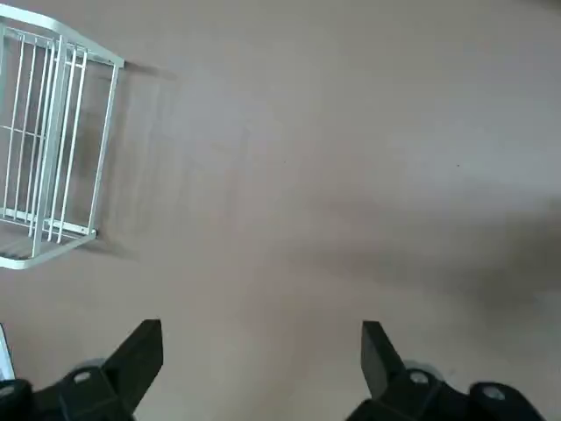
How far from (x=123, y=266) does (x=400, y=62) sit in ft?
1.97

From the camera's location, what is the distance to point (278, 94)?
1.864ft

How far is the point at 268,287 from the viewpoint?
0.62 meters

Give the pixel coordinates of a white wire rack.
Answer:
(52, 149)

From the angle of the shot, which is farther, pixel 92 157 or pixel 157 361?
pixel 92 157

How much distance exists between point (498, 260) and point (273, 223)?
0.41 metres

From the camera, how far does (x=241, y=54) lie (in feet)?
1.83

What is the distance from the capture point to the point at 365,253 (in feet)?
2.00

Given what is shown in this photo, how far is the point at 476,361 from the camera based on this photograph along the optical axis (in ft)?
2.10

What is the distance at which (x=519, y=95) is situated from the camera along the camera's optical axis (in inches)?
22.09

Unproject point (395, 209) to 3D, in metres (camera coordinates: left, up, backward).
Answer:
(-0.200, 0.011, -0.597)

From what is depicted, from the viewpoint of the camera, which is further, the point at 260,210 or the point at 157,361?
the point at 260,210

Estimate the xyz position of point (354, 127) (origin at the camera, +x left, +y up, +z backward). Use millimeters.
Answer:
(-123, 148, -575)

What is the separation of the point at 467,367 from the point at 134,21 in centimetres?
85.8

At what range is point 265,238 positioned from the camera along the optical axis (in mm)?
609

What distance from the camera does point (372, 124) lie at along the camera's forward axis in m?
0.57

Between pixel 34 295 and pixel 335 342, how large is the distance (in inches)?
22.57

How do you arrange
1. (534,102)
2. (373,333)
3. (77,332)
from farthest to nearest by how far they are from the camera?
1. (77,332)
2. (534,102)
3. (373,333)
